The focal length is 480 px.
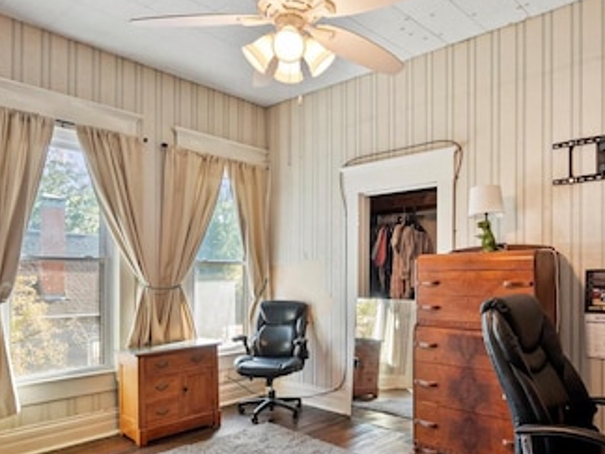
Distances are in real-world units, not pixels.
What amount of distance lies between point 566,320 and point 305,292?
244 cm

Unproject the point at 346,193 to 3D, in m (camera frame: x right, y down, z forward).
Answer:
(0.43, -0.28, 4.45)

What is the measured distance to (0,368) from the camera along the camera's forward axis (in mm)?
3233

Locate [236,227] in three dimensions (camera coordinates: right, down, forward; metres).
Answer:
(-0.65, 0.04, 4.90)

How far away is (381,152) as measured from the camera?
422 cm

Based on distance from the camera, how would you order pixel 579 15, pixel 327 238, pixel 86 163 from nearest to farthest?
1. pixel 579 15
2. pixel 86 163
3. pixel 327 238

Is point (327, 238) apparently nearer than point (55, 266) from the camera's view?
No

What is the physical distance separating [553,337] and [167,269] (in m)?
3.13

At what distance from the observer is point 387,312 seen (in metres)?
4.12

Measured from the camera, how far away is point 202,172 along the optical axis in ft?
14.9

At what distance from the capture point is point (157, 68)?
4351mm

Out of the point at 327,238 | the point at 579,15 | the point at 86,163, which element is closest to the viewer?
the point at 579,15

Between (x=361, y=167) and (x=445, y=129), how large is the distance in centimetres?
82

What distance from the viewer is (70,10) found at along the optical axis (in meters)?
3.47

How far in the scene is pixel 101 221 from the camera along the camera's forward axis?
3.98m

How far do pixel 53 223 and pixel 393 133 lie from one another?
2.79 m

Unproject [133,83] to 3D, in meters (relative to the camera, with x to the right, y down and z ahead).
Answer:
(-1.37, -1.15, 4.22)

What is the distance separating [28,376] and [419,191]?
10.9 feet

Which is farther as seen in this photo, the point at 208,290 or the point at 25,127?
the point at 208,290

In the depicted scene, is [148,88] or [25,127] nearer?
[25,127]

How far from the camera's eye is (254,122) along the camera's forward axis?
5.16 meters

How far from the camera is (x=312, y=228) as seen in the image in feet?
15.5

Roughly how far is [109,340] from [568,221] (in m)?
3.58
